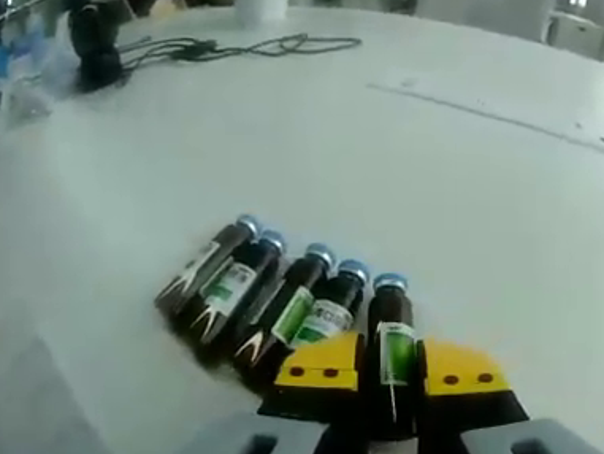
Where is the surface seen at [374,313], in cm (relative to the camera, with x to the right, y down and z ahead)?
(2.8, 3.5, 13.0)

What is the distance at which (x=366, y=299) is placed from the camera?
15.6 centimetres

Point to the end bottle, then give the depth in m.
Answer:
(392, 361), 0.101 m

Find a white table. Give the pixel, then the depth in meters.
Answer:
(511, 230), 0.173 meters

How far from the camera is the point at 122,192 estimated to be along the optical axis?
24.0 centimetres

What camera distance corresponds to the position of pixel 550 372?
108mm

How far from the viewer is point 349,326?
0.134 meters

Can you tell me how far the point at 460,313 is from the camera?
14.1 cm

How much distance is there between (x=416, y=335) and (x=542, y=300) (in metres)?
0.070

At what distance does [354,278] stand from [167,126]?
0.268 metres

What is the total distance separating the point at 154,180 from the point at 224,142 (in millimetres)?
71

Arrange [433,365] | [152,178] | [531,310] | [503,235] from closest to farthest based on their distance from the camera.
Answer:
[433,365]
[531,310]
[503,235]
[152,178]

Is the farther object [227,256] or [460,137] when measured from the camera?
[460,137]

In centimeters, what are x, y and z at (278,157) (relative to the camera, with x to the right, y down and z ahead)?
(-1.9, -5.2, 25.4)

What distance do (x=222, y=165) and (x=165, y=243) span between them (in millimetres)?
84

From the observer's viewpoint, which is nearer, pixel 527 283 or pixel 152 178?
pixel 527 283

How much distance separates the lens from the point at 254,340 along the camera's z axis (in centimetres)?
12.8

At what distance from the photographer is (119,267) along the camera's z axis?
0.603 feet

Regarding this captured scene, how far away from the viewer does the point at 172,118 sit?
33.2cm
